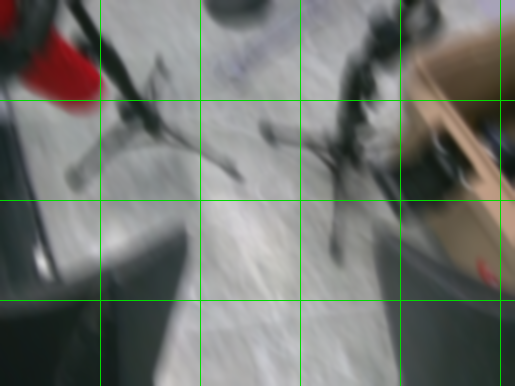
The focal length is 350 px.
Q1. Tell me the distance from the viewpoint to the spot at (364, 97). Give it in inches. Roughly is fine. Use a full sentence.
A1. From where the picture was taken, the spot at (364, 97) is about 11 inches away.

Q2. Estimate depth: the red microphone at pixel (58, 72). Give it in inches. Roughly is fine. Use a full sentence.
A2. Along the camera's viewing axis, the red microphone at pixel (58, 72) is 8 inches out.

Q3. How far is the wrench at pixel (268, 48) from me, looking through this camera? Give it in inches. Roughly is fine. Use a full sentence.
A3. In camera coordinates, the wrench at pixel (268, 48) has a depth of 21 inches.

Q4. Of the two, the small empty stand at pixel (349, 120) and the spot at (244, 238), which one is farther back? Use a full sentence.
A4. Of the small empty stand at pixel (349, 120) and the spot at (244, 238), the one with the larger depth is the spot at (244, 238).

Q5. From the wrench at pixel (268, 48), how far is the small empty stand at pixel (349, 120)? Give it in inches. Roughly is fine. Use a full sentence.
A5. The straight-line distance between the wrench at pixel (268, 48) and the small empty stand at pixel (349, 120) is 11 inches.

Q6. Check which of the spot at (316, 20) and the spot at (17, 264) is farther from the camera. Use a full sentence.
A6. Out of the spot at (316, 20) and the spot at (17, 264), the one further from the camera is the spot at (316, 20).

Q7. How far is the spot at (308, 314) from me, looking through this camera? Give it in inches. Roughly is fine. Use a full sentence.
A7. From the lens, the spot at (308, 314) is about 15 inches away.

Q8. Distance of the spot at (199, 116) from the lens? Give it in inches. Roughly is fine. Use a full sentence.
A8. The z-distance from the camera to the spot at (199, 116) is 20 inches.

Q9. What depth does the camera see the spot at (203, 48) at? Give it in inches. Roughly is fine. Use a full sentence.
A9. The estimated depth of the spot at (203, 48) from the camera is 21 inches.

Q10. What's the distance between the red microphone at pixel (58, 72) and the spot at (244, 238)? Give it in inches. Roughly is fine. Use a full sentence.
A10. The spot at (244, 238) lies at a distance from the red microphone at pixel (58, 72) of about 10 inches.

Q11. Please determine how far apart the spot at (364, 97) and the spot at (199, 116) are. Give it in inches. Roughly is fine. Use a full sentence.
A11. The segment joining the spot at (364, 97) and the spot at (199, 116) has a length of 11 inches.

